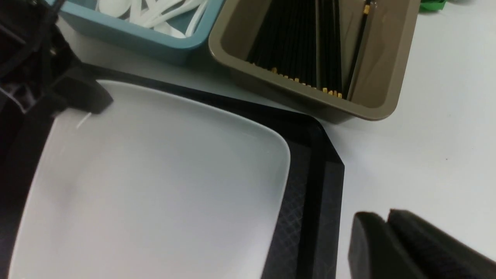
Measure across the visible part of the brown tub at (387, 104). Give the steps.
Real span ≈ 23.4 cm
Edge pixels: (216, 60), (407, 60)
Apparent span = 407 − 216 = 191 px
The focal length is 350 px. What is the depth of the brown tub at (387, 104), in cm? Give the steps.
Depth = focal length × real span / apparent span = 350 × 23.4 / 191 = 42.9 cm
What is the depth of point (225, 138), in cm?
42.9
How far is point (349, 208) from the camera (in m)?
0.452
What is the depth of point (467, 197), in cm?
47.6
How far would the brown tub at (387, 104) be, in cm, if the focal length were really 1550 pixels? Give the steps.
Depth = focal length × real span / apparent span = 1550 × 23.4 / 191 = 189.9 cm
